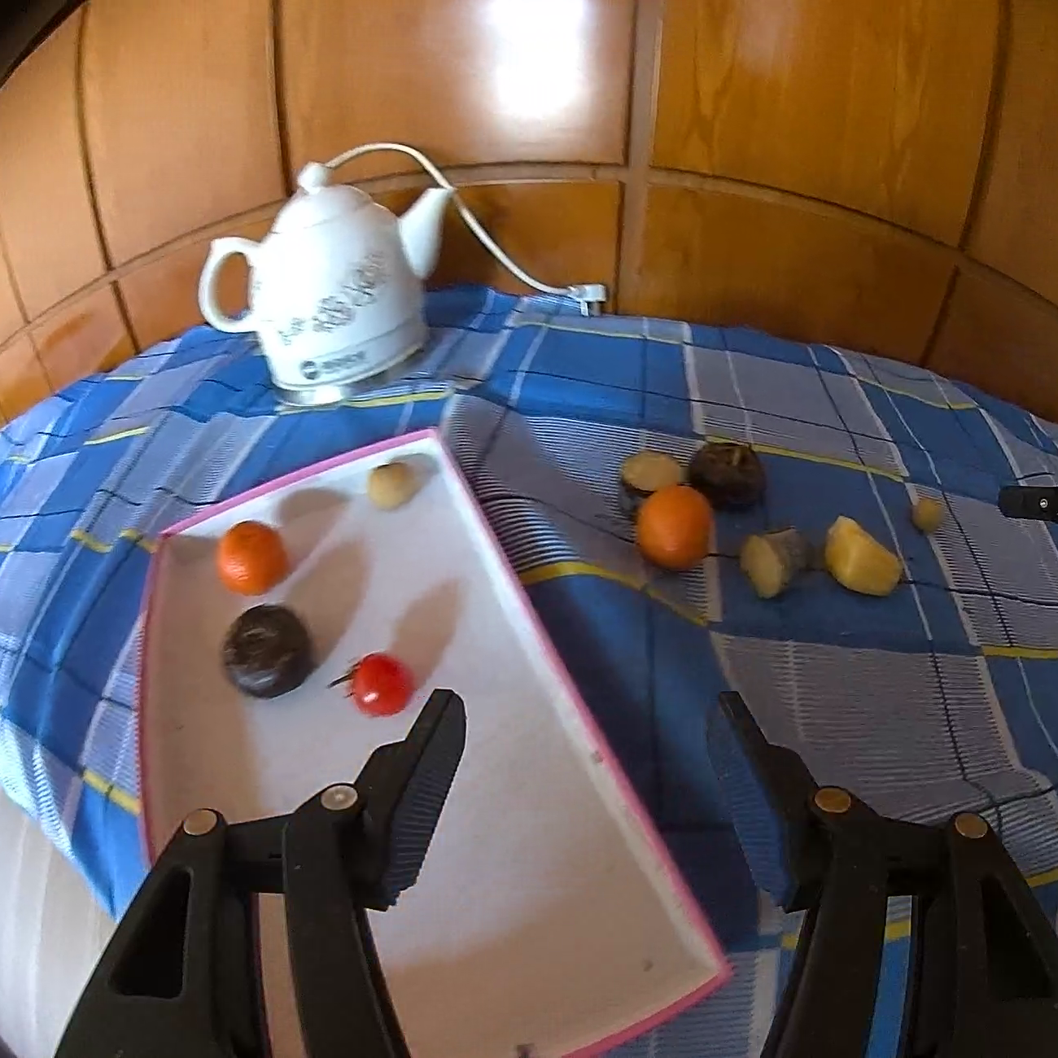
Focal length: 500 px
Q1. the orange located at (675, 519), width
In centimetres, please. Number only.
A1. 3.7

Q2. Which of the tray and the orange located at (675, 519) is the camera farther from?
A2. orange

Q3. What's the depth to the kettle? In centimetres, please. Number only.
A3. 28.8

